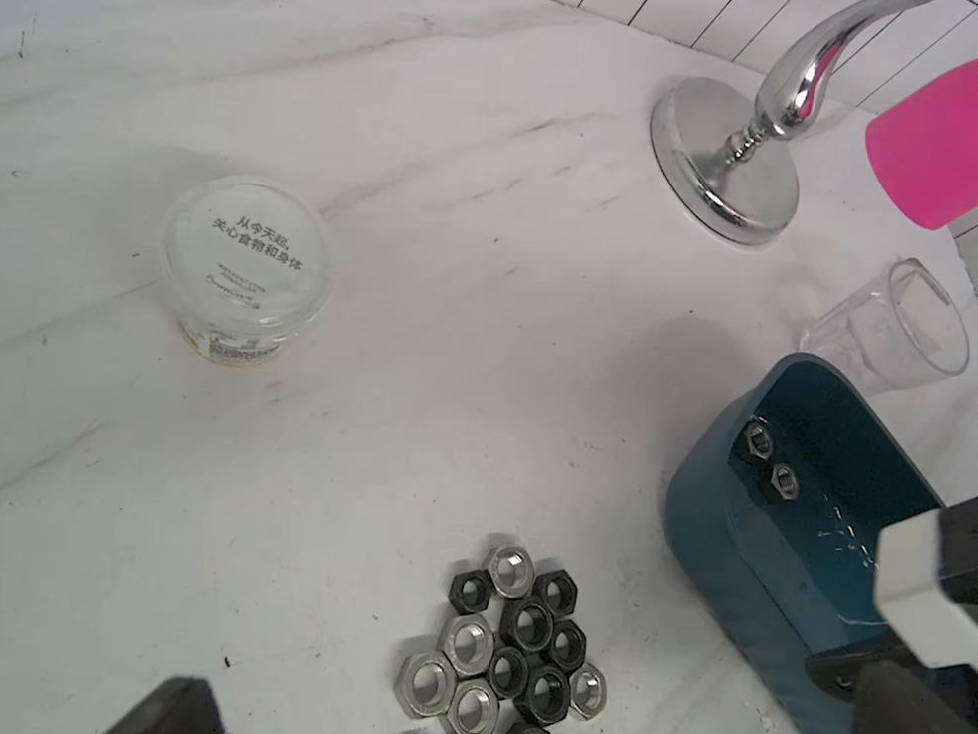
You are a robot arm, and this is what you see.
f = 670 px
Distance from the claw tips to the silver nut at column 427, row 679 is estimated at 0.23 metres.
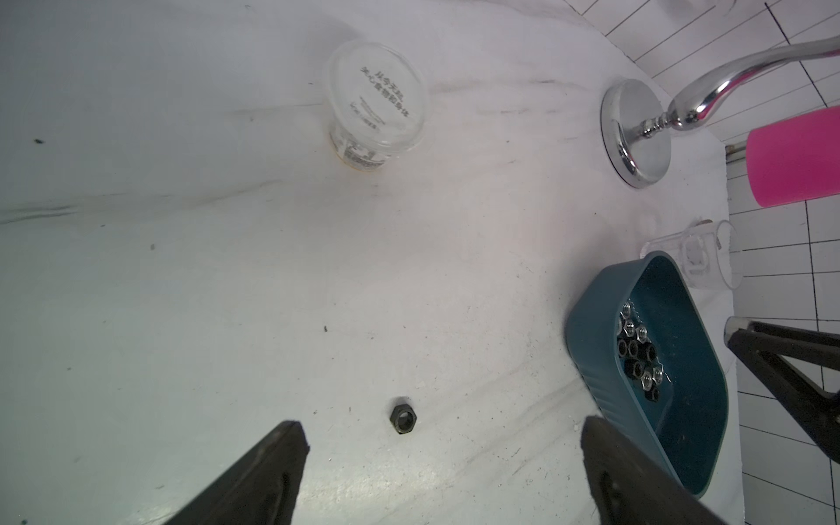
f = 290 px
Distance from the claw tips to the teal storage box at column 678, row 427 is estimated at 0.44 metres.
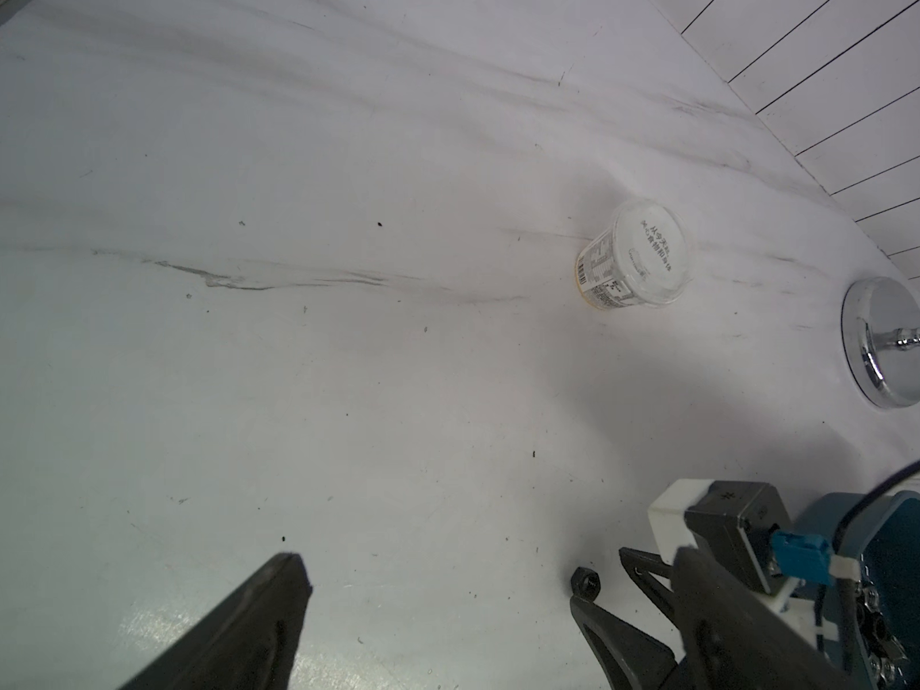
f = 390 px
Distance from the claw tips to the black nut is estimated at 0.21 metres.
